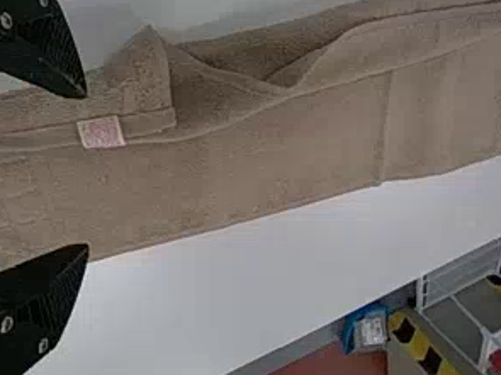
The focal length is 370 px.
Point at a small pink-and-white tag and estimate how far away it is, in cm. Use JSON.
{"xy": [101, 131], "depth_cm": 30.7}
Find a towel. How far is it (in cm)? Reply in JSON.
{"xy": [245, 124], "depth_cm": 34.4}
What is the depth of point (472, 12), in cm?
35.1
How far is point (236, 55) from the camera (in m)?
0.310
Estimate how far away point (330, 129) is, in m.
0.377
